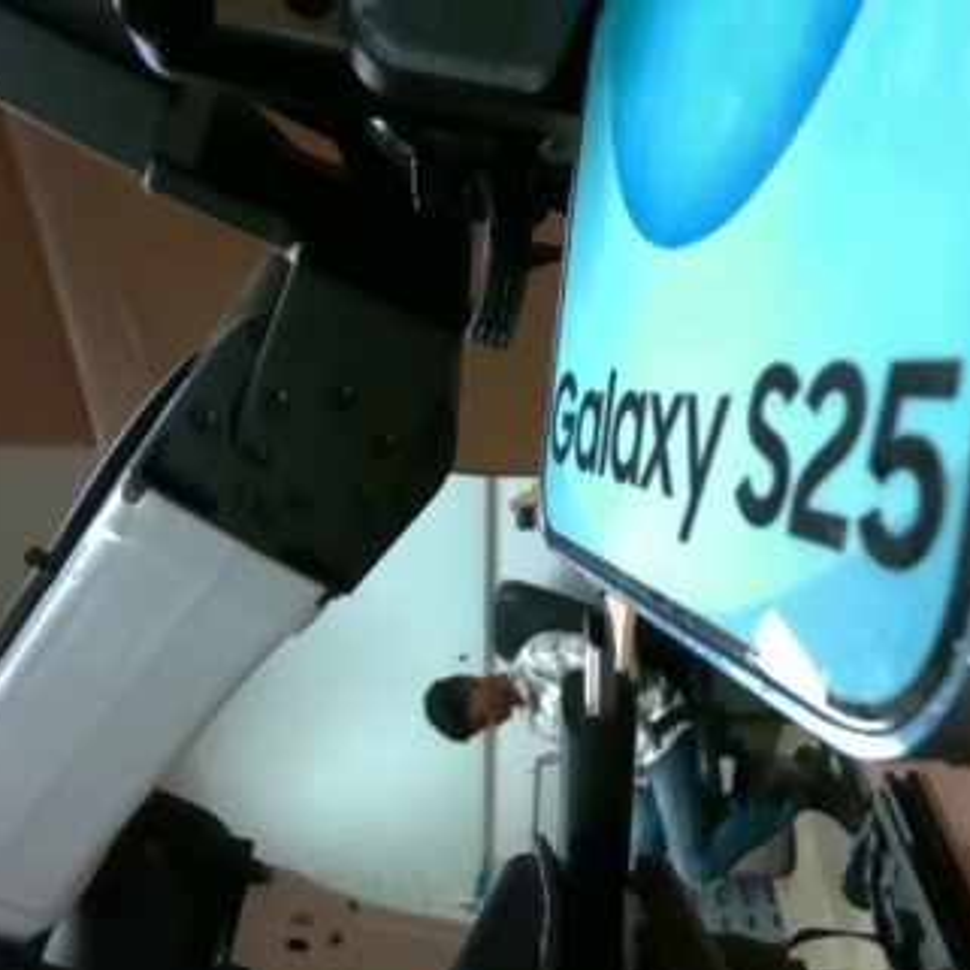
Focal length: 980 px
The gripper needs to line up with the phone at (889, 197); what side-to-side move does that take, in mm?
13 mm right
